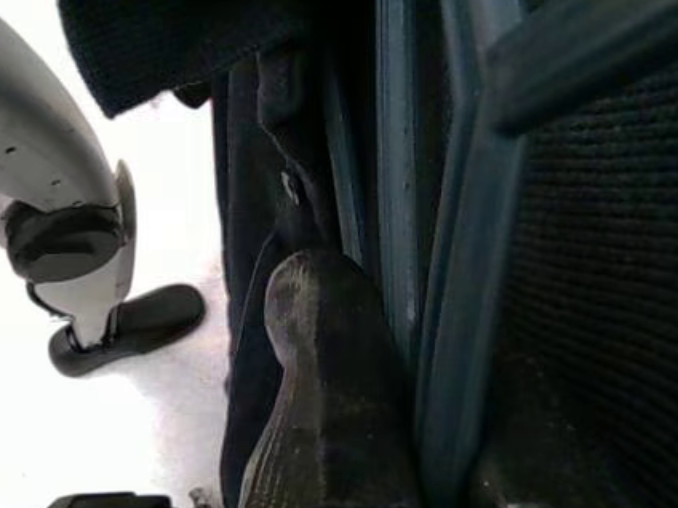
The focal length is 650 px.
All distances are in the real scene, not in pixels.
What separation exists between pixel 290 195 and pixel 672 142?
7.3cm

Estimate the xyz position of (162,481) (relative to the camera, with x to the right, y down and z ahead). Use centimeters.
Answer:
(-18.6, 24.1, 64.8)

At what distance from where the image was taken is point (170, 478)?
650 mm

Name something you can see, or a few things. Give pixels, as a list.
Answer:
- dark hanger [448, 222]

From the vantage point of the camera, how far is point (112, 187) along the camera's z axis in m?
0.408

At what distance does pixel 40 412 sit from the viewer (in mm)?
671

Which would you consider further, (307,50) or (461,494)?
(307,50)

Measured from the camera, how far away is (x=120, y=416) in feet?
2.212

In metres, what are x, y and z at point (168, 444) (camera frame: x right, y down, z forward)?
(-0.183, 0.206, 0.665)

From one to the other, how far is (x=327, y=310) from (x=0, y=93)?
272mm

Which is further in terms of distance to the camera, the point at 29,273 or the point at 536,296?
the point at 29,273

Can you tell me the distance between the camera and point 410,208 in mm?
82

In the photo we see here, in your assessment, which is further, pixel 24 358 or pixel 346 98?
pixel 24 358

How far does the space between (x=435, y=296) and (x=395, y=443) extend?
0.047 ft

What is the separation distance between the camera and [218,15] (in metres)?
0.095

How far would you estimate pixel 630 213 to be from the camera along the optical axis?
0.233 feet

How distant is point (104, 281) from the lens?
1.562 feet

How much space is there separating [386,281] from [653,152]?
33 mm
